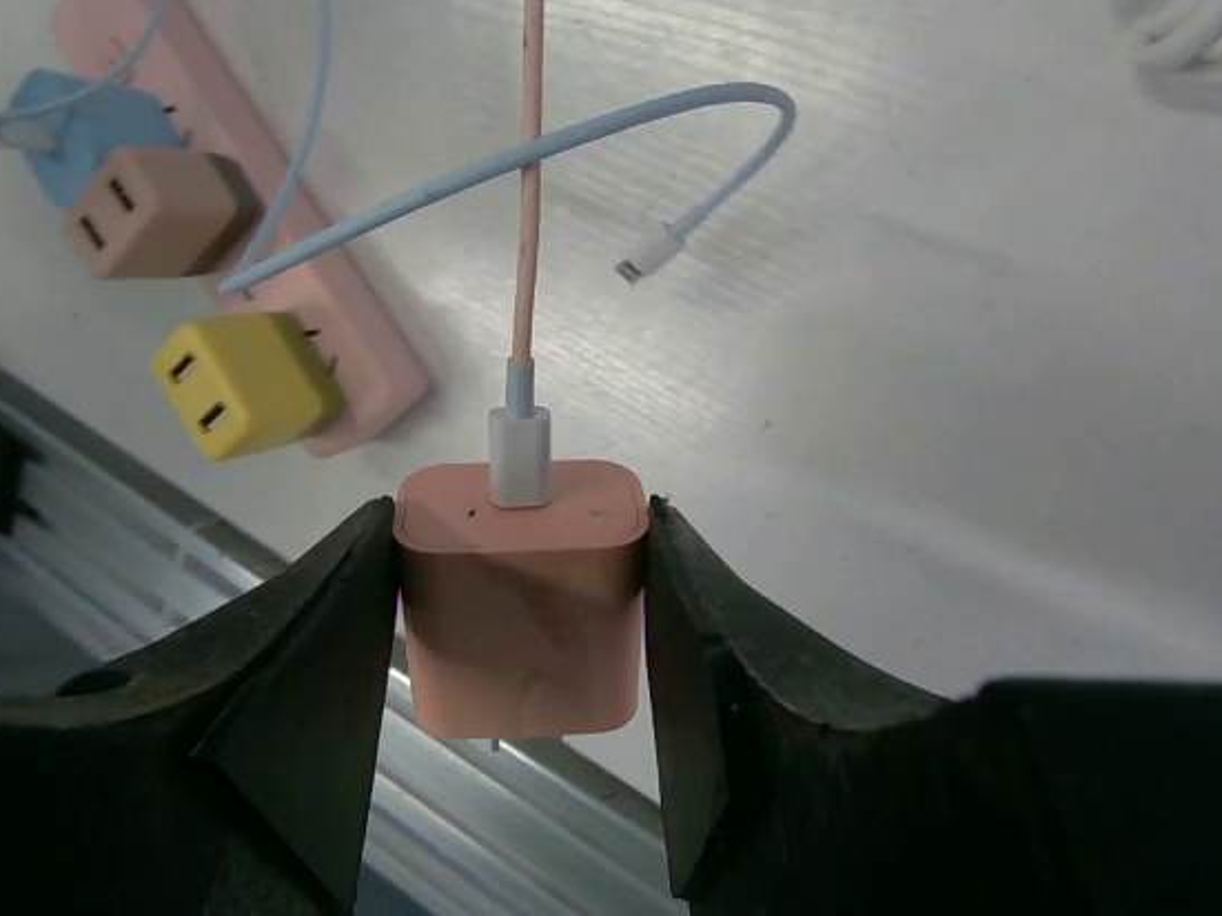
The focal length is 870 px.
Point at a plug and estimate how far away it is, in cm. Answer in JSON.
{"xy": [163, 214], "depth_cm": 26.2}
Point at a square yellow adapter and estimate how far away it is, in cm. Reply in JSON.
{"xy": [247, 380], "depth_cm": 26.3}
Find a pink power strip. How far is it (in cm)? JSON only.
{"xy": [98, 21], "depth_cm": 31.6}
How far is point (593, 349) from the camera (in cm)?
28.4
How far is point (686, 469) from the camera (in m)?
0.276
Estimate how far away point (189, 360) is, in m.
0.264
